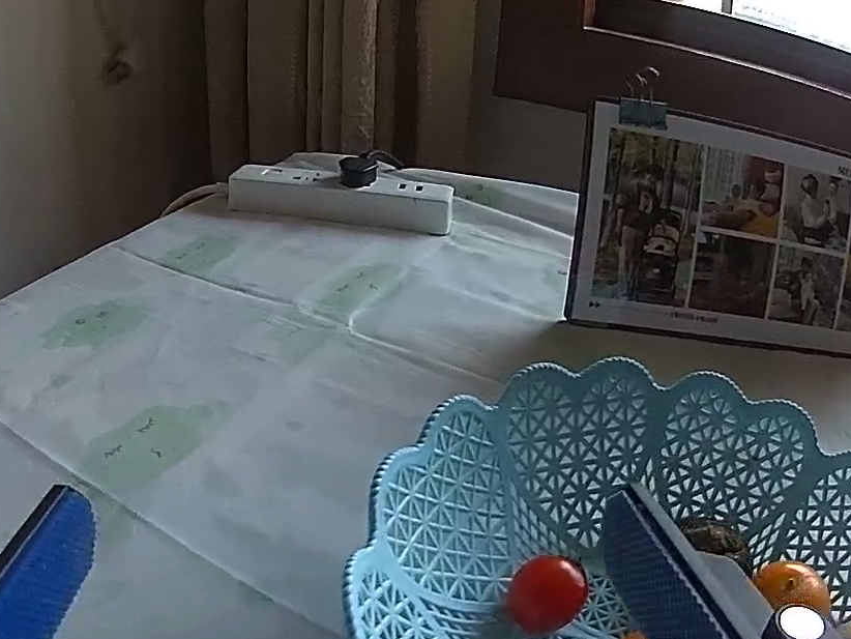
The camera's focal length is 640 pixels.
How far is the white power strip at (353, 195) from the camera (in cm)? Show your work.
Physical size ≈ 18.6 cm
Endpoints: (229, 180), (451, 207)
Size in pixels = √((451 − 229)² + (207 − 180)²) = 224 px
Depth = focal length × physical size / size in pixels = 640 × 18.6 / 224 = 53.1 cm
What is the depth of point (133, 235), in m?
0.47
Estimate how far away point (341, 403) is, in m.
0.31
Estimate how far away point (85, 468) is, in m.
0.26
